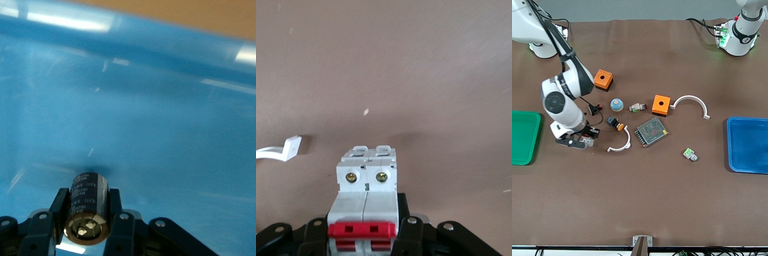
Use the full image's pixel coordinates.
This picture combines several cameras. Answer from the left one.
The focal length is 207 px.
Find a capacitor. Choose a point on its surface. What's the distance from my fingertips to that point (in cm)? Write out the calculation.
Where the fingertips would meet: at (88, 208), depth ≈ 16.4 cm
Capacitor: at (87, 209), depth ≈ 12.5 cm
Forward = object depth - fingertip depth = 12.5 - 16.4 = -3.9 cm
Right of the fingertips ≈ 0.2 cm
Down from the fingertips ≈ -1.4 cm
Distance = sqrt(forward^2 + right^2 + down^2) = sqrt((-3.9)^2 + 0.2^2 + (-1.4)^2) = 4.1 cm
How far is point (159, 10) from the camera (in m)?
0.127
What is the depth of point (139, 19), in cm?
10.9
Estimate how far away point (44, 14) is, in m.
0.113
